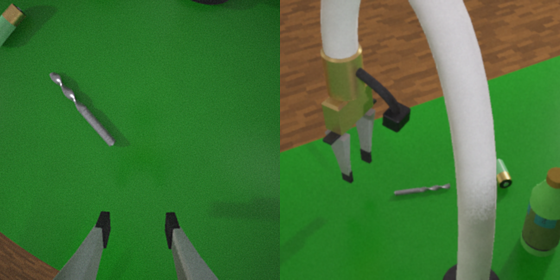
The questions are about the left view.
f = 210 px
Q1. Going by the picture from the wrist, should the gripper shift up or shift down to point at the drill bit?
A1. Up

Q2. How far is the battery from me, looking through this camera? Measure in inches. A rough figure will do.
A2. 7 in

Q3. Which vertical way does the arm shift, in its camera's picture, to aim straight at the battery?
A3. Up

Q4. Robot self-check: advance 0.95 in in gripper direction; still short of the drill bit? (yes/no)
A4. Yes

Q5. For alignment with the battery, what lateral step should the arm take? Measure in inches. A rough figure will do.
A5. Left: 6 in

